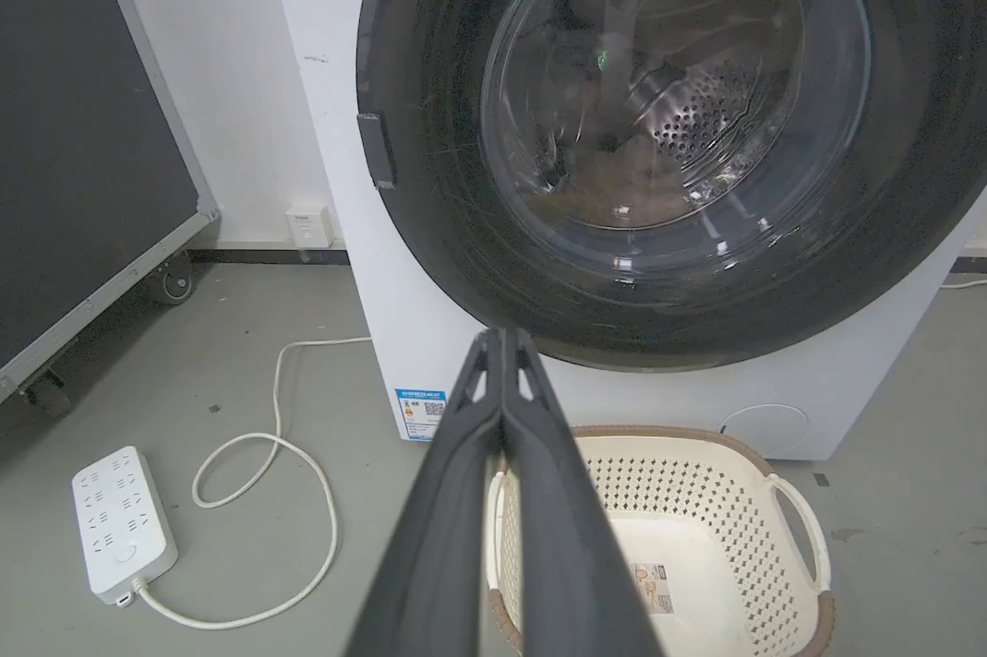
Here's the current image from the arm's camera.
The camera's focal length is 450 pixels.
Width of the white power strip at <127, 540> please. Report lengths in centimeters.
11.0

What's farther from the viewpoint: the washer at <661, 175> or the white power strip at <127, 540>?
white power strip

